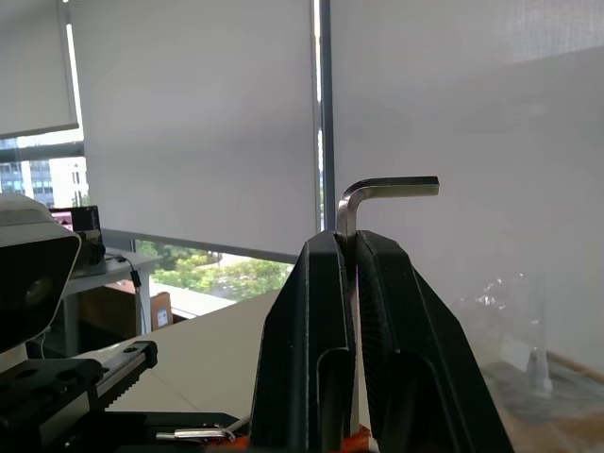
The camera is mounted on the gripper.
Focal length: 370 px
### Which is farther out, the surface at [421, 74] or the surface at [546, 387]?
surface at [421, 74]

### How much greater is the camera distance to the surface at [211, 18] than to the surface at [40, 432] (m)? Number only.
0.827

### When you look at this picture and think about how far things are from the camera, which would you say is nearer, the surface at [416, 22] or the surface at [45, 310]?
surface at [45, 310]

